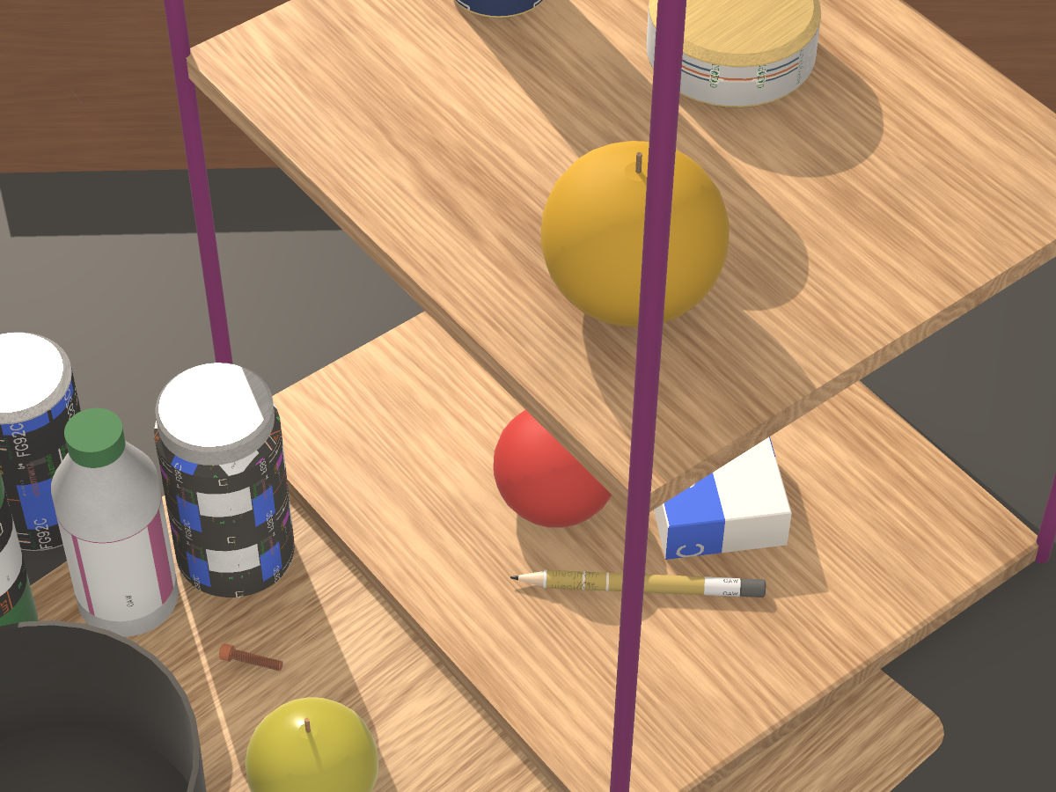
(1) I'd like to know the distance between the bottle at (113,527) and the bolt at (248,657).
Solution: 0.4 ft.
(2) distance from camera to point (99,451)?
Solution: 4.0 ft.
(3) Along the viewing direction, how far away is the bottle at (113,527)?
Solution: 4.1 ft.
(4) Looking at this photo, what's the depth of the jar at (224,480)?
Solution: 4.1 ft.
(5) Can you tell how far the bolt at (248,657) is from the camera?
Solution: 4.3 ft.
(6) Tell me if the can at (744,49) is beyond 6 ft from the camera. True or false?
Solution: False.
